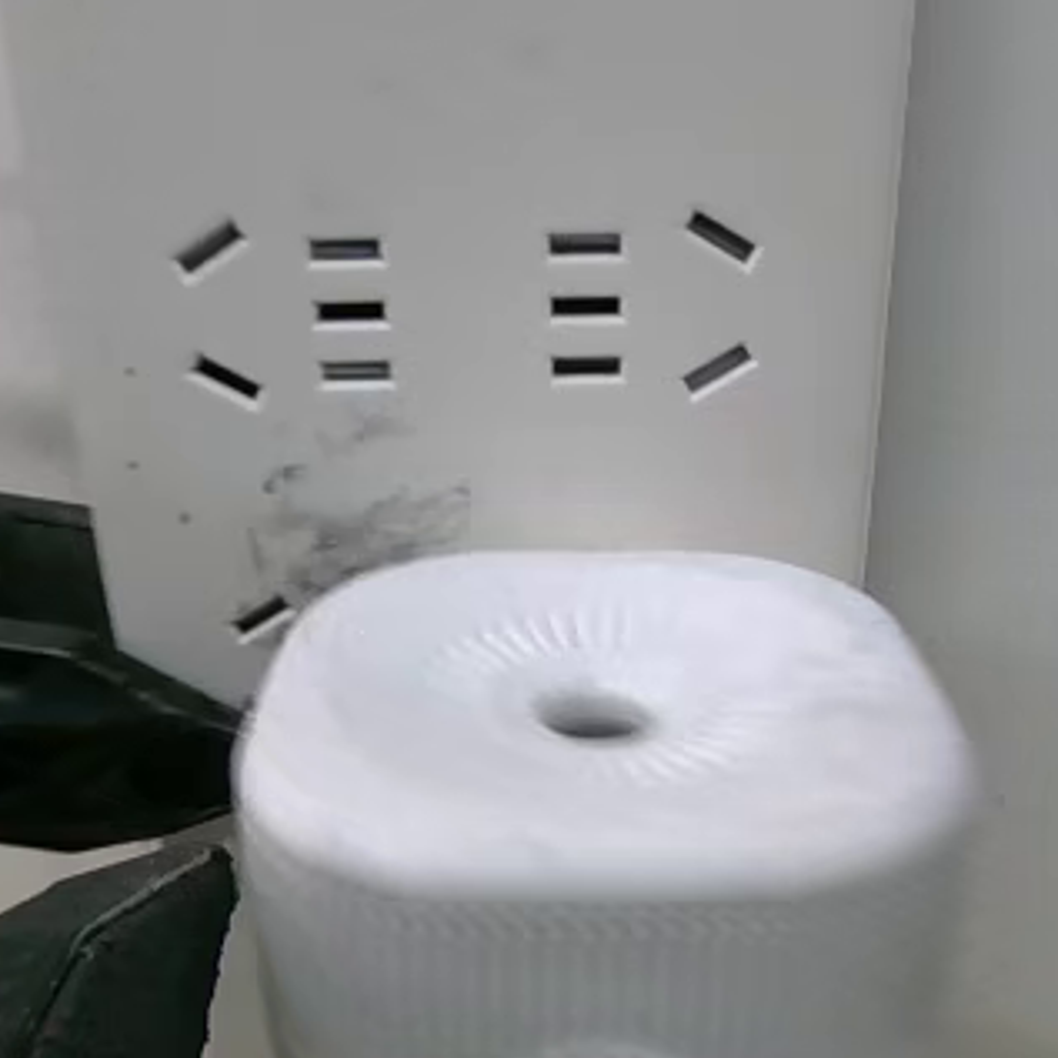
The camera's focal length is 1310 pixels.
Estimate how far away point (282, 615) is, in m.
0.14
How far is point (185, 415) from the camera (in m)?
0.13
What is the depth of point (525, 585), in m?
0.12
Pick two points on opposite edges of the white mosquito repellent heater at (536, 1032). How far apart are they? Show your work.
True size ~ 5.0 cm
Opposite edges: (268, 1032), (929, 1032)
Size in the image = 929 - 268 = 661 px
